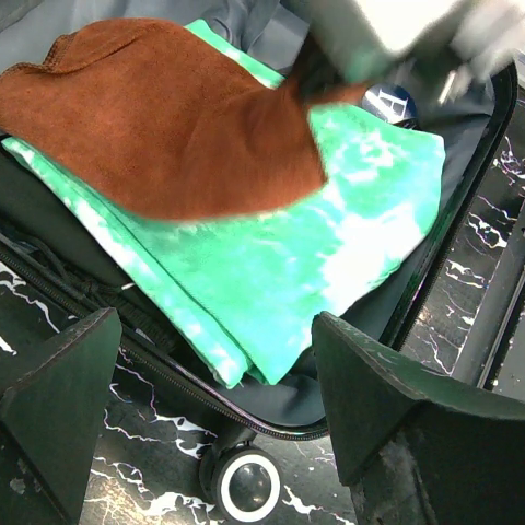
Measured sideways from the fingers, the position of the brown cloth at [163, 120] is 4 centimetres left.
The wheel sits 22 centimetres from the gripper's fingertips.
The brown cloth lies ahead of the gripper tips, along the gripper axis, by 22 centimetres.
